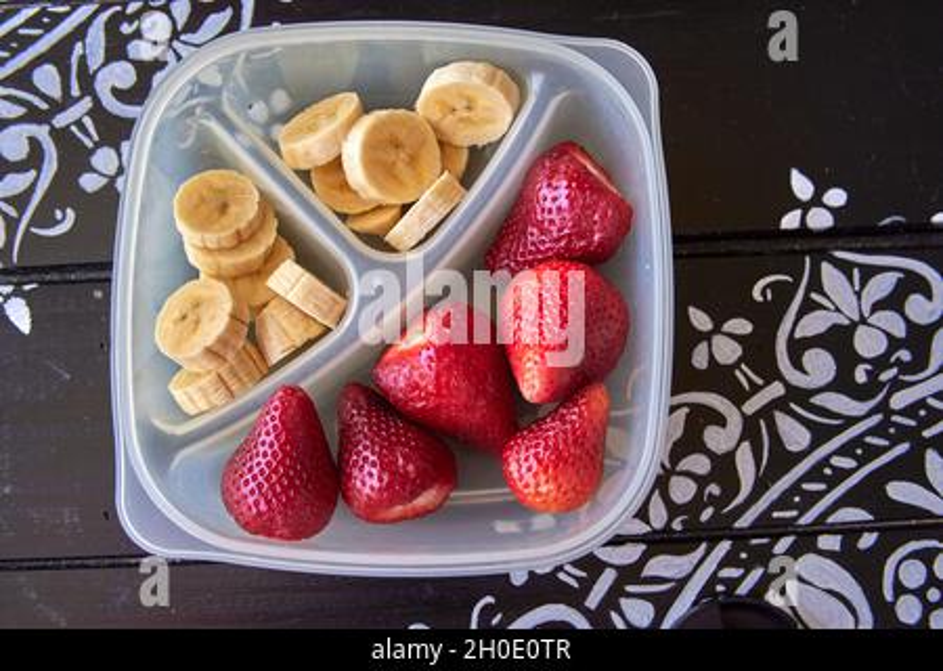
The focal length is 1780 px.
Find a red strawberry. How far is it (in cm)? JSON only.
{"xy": [281, 472], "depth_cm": 49.3}
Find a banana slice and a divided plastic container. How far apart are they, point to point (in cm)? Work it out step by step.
Banana slice: pixel (468, 103), depth ≈ 52.0 cm
Divided plastic container: pixel (242, 139), depth ≈ 52.2 cm
Gap across the image ≈ 6.7 cm
Depth gap = 52.2 − 52.0 = 0.2 cm
Distance = √(gap across the image² + depth gap²) = √(6.7² + 0.2²) = 6.7 cm
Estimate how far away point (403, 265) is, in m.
0.515
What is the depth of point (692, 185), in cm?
54.2
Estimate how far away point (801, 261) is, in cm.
54.0
